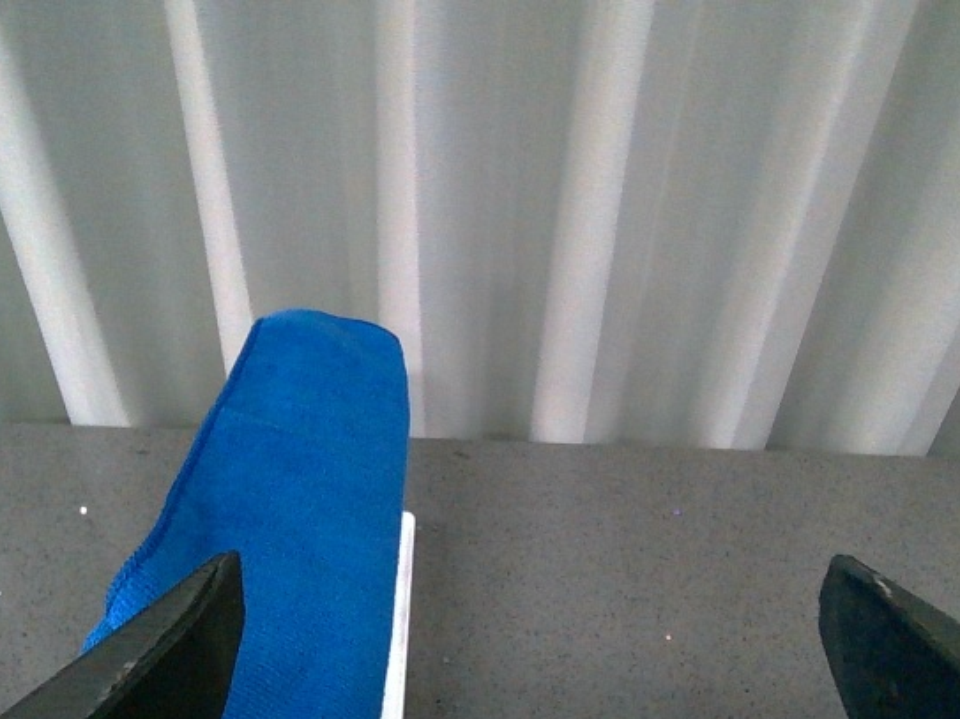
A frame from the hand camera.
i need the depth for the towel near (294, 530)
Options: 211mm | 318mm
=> 318mm
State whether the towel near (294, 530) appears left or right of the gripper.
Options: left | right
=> left
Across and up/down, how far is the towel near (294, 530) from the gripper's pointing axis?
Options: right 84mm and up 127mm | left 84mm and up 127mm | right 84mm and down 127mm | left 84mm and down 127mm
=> left 84mm and down 127mm
